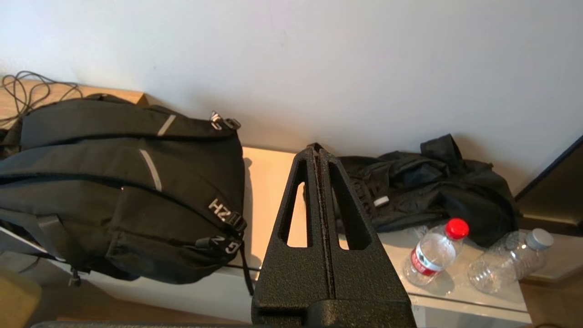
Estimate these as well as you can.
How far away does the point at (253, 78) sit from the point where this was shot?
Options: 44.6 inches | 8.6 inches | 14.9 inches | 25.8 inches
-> 25.8 inches
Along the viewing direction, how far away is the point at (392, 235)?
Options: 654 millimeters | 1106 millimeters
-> 654 millimeters
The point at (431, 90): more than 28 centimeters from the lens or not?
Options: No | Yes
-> Yes
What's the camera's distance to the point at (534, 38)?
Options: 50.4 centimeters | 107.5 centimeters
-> 50.4 centimeters
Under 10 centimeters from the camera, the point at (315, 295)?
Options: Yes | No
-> Yes
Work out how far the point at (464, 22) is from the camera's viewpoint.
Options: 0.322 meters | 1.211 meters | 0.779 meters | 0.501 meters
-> 0.501 meters
